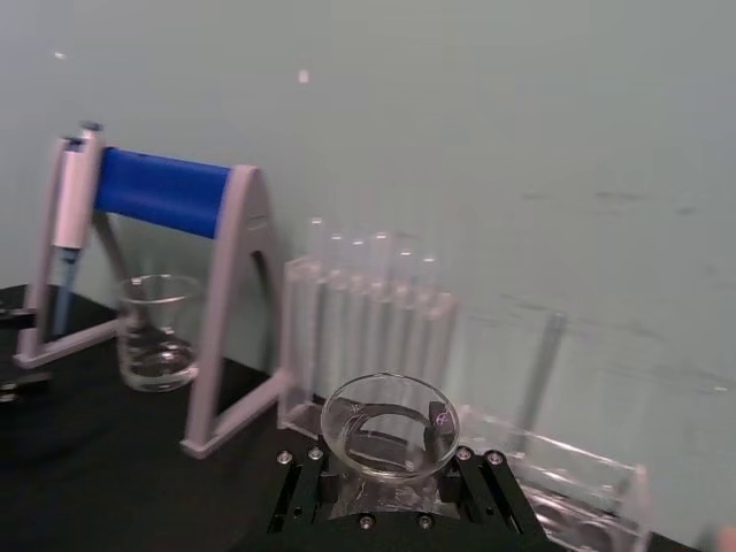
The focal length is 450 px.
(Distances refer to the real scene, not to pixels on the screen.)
<question>How far off is pixel (519, 435) from pixel (470, 415)?</question>
<answer>roughly 48 mm</answer>
<question>What's the range from the camera to pixel (327, 365)?</question>
<answer>roughly 530 mm</answer>
<question>Is pixel (307, 44) nearer to the point the photo was taken from than pixel (234, 378)?</question>
<answer>yes</answer>
<question>dist pixel (327, 365) to pixel (96, 61)?</question>
<answer>roughly 515 mm</answer>
